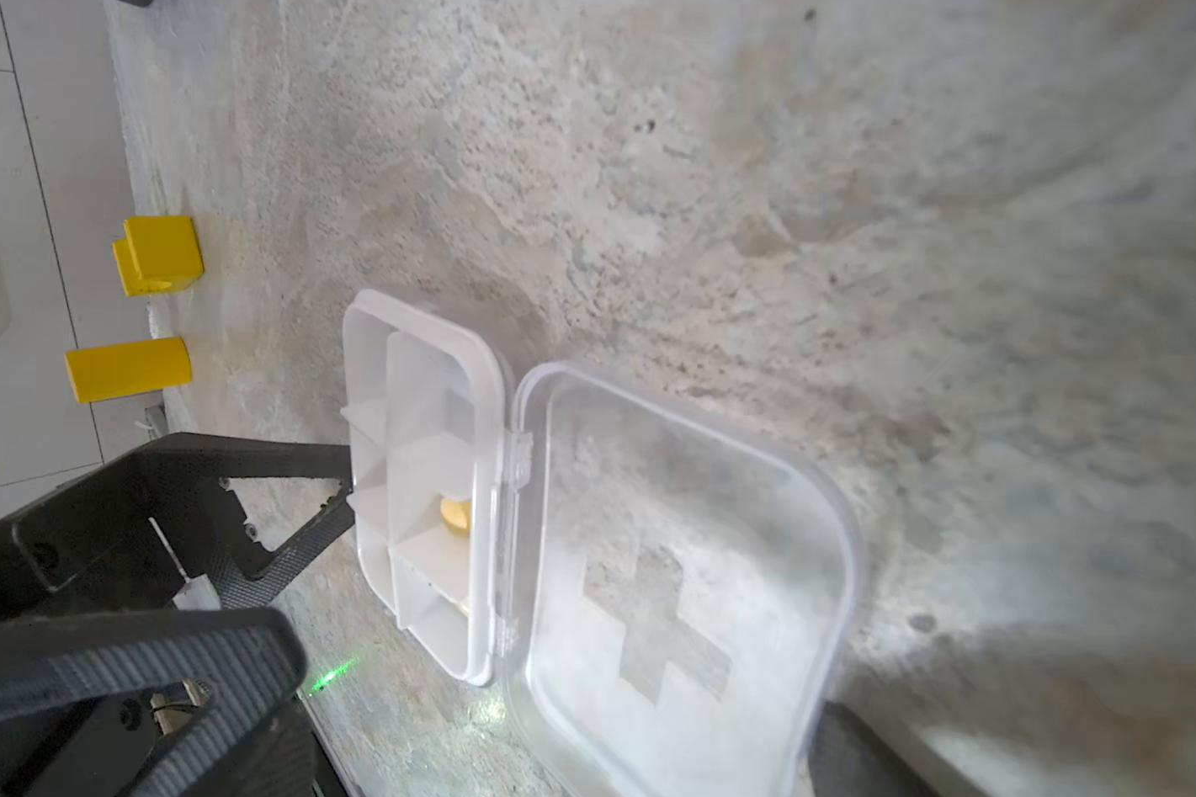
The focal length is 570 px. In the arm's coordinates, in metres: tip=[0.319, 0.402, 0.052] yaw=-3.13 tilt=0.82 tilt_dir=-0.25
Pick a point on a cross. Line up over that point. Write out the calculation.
Cross: at (639, 600)
Where the gripper would land: (674, 630)
Offset right in the picture ~ -0.009 m
Offset up in the picture ~ 0.002 m
Picture right, in the arm's axes = (cos(yaw), sin(yaw)) = (cos(-3.13), sin(-3.13)) = (-1.000, -0.012)
Picture up, in the arm's axes = (-sin(yaw), cos(yaw)) = (0.012, -1.000)
Move = offset right * picture right + offset up * picture up = -0.009 * (-1.000, -0.012) + 0.002 * (0.012, -1.000) = (0.009, -0.002) m
Target = tip + move = (0.319, 0.402) + (0.009, -0.002) = (0.328, 0.400) m
Length of the move = sqrt(0.009**2 + (-0.002)**2) = 0.009 m
Already lined up (within 0.02 m)? 0.009 < 0.02, so yes
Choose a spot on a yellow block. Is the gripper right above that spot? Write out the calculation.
Yellow block: at (146, 365)
Where the gripper would land: (674, 630)
Offset right in the picture ~ -0.385 m
Offset up in the picture ~ -0.003 m
Picture right, in the arm's axes = (cos(yaw), sin(yaw)) = (cos(-3.13), sin(-3.13)) = (-1.000, -0.012)
Picture up, in the arm's axes = (-sin(yaw), cos(yaw)) = (0.012, -1.000)
Move = offset right * picture right + offset up * picture up = -0.385 * (-1.000, -0.012) + (-0.003) * (0.012, -1.000) = (0.385, 0.008) m
Target = tip + move = (0.319, 0.402) + (0.385, 0.008) = (0.704, 0.410) m
Length of the move = sqrt(0.385**2 + 0.008**2) = 0.385 m
Lined up (within 0.02 m)? 0.385 >= 0.02, so no
